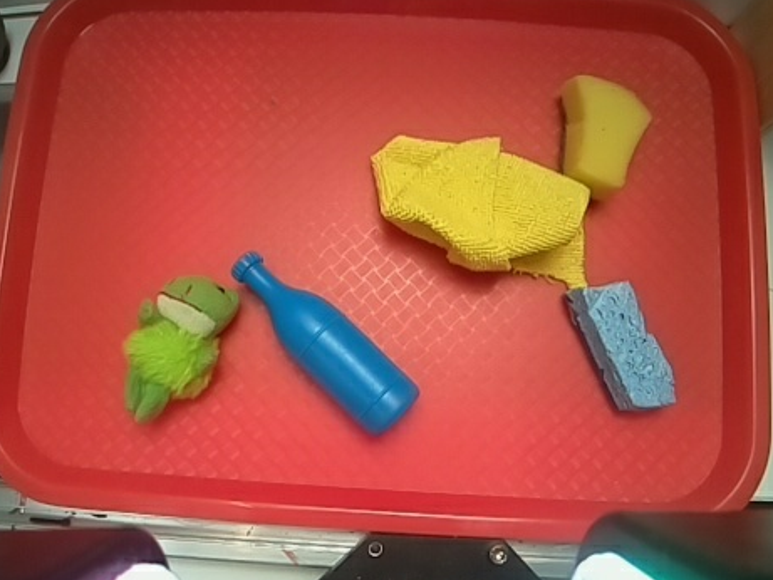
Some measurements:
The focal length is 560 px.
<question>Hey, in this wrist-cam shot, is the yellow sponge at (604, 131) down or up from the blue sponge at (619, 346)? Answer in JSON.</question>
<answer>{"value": "up"}</answer>
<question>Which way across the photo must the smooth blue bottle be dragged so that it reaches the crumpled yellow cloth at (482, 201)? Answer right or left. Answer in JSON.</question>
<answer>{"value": "right"}</answer>
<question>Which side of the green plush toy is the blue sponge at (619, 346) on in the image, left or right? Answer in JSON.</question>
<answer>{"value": "right"}</answer>
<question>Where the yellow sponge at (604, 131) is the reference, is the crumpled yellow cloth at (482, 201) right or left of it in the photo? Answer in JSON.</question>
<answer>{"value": "left"}</answer>
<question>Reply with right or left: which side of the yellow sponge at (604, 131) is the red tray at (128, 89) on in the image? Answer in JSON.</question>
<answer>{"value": "left"}</answer>
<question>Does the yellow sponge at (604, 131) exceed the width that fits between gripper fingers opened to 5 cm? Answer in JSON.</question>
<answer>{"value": false}</answer>
